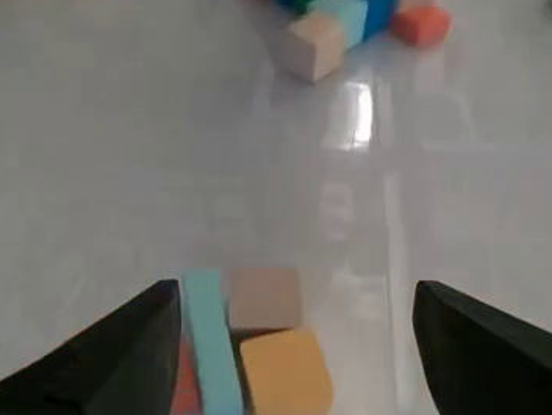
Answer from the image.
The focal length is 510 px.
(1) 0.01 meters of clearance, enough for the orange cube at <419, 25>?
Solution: nope
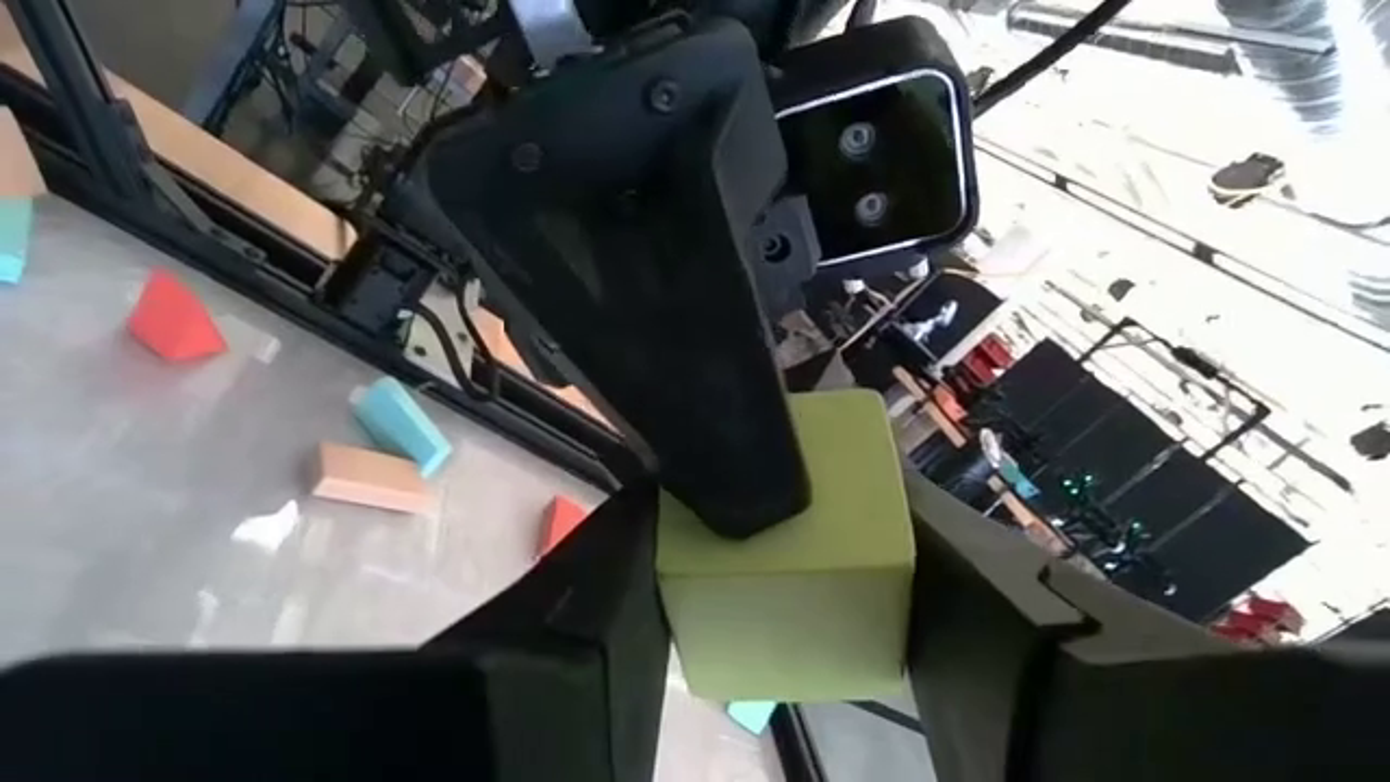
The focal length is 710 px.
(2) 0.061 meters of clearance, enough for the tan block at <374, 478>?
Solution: yep
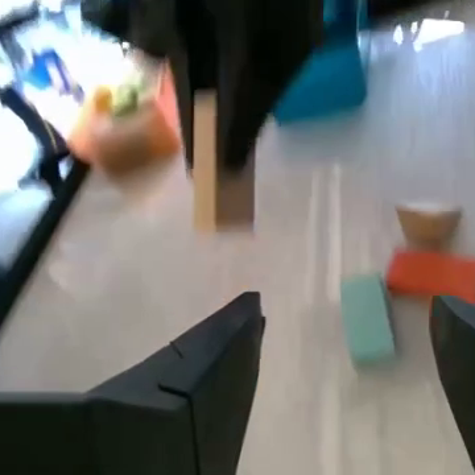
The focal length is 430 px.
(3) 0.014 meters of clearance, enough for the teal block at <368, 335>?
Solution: nope
